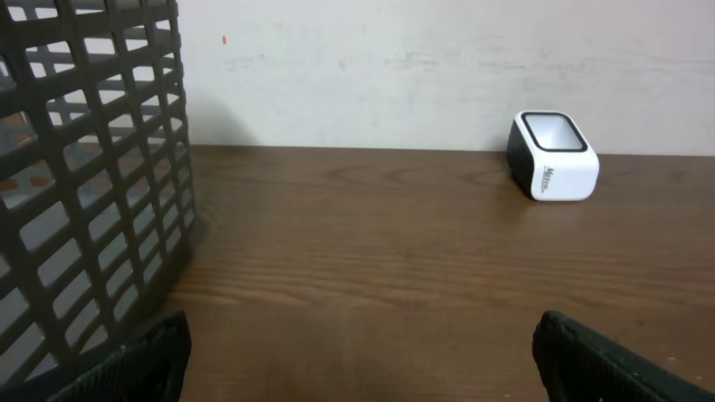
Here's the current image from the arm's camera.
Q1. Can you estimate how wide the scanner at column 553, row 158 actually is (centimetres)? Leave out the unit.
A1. 11.6

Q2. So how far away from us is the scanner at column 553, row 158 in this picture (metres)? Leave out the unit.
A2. 0.436

